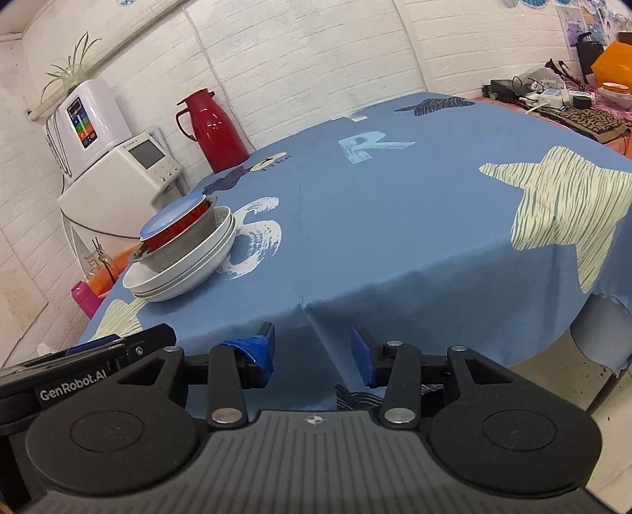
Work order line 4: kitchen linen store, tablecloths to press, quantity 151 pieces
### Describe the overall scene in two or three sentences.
A black gripper with blue-tipped fingers faces a table covered by a blue cloth printed with stars, letters and other shapes. A stack of dishes and a red jug stand on the left side of the table, with white appliances and a plant nearby. Behind it is a white painted brick wall, and assorted electronics and clutter sit at the far right.

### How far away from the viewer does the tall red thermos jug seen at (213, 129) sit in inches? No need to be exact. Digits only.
34

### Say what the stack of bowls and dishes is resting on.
The blue tablecloth

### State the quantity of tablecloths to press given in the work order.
151 pieces

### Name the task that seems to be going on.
Possibly stacking or unstacking dishes

